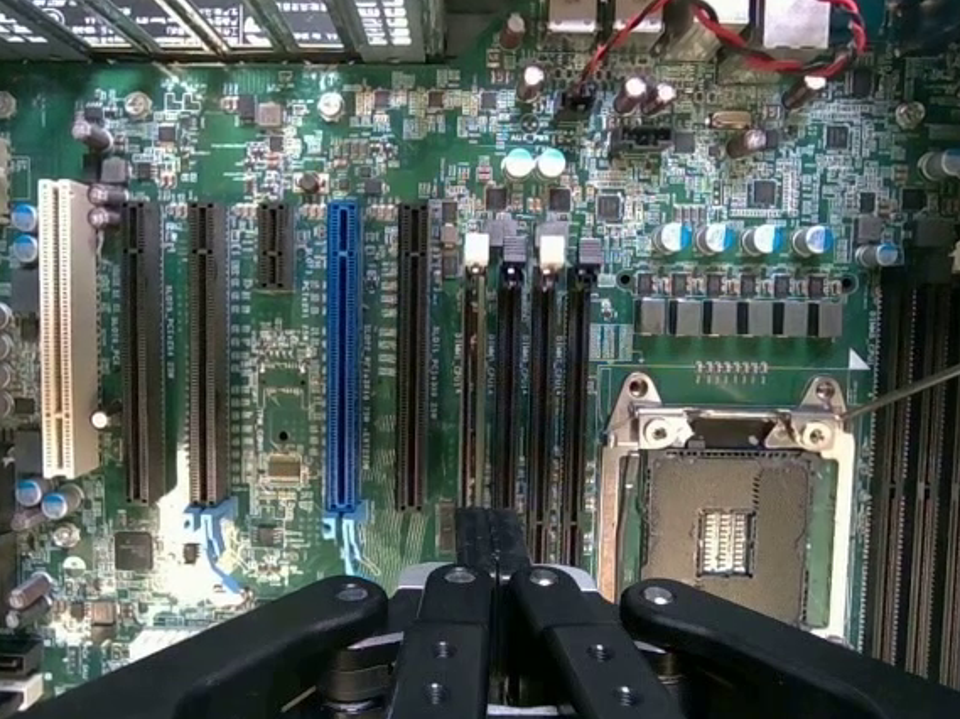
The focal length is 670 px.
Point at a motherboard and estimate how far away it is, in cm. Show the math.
Location: (331, 308)
Edge pixels: (6, 364), (877, 313)
Size in pixels = sqrt((877 - 6)^2 + (364 - 313)^2) = 872 px
Real size ≈ 26.7 cm
Depth = focal length * real size / size in pixels = 670 * 26.7 / 872 = 20.5 cm
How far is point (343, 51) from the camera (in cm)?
19.2
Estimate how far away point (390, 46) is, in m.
0.19
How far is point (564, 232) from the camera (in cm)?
18.7
